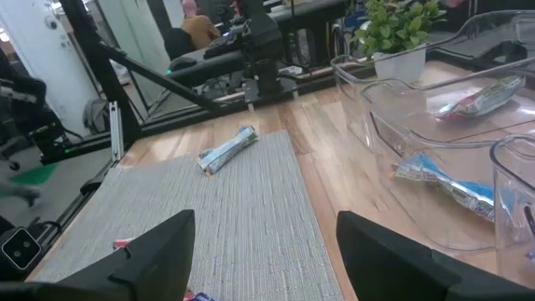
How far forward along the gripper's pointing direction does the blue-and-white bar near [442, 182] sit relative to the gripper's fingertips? 6.8 inches
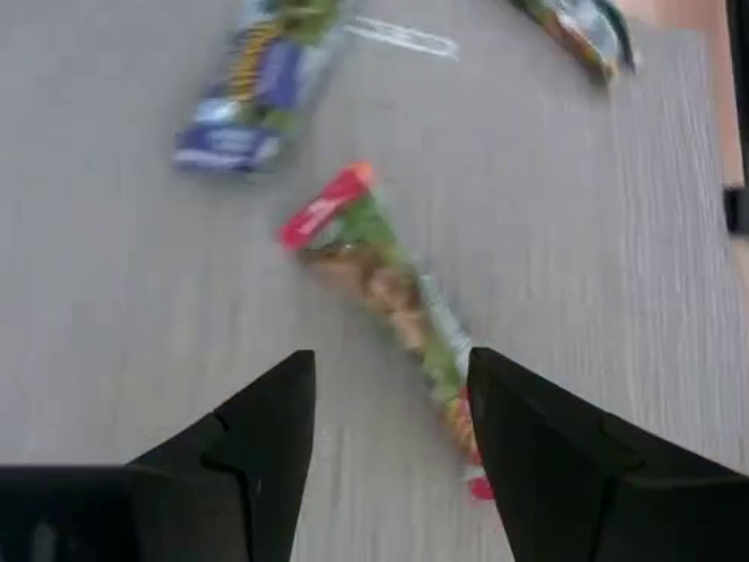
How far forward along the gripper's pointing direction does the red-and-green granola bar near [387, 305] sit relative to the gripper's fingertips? 2.6 inches
